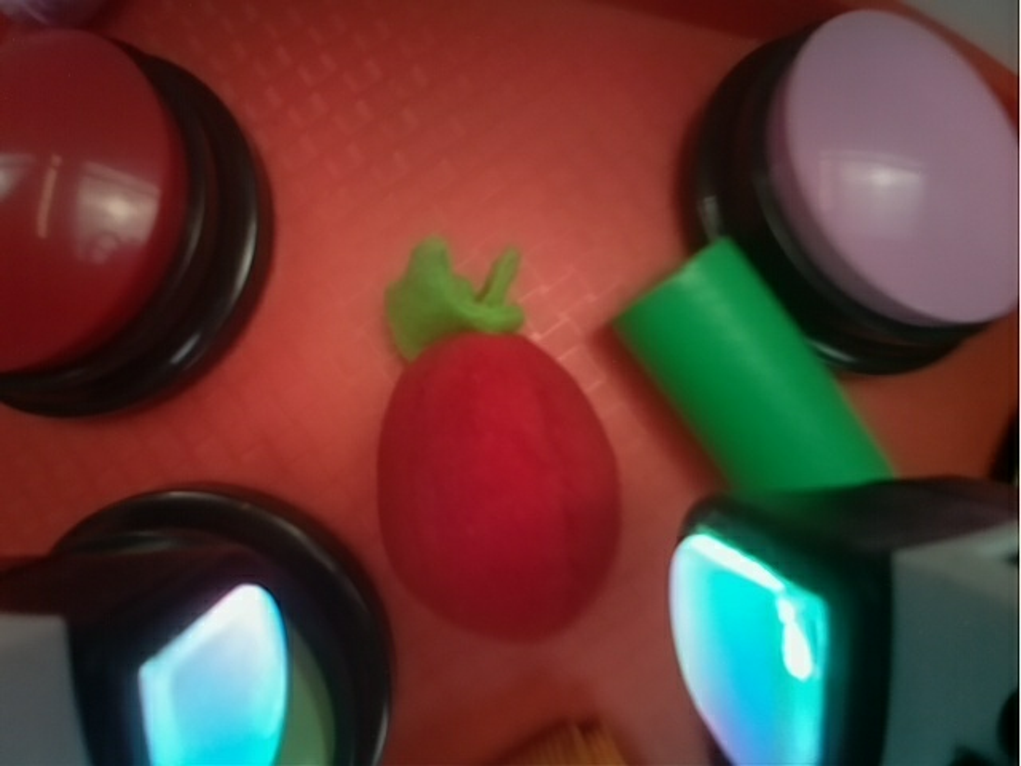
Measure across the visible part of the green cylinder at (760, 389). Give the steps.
True span ≈ 2.8 cm
Edge pixels: (696, 436), (813, 352)
Span in pixels = √((813 - 696)² + (436 - 352)²) = 144 px
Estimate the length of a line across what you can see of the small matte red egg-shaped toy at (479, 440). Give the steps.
True span ≈ 3.9 cm
Edge pixels: (382, 440), (608, 440)
Span in pixels = 608 - 382 = 226 px
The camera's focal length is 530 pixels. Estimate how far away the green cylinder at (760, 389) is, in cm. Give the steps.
Distance from the camera = focal length · true span / span in pixels = 530 · 2.8 / 144 = 10.3 cm
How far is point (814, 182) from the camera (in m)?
0.096
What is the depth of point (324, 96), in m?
0.125
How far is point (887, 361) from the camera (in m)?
0.115
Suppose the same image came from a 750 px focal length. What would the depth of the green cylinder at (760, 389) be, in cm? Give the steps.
Distance from the camera = focal length · true span / span in pixels = 750 · 2.8 / 144 = 14.6 cm
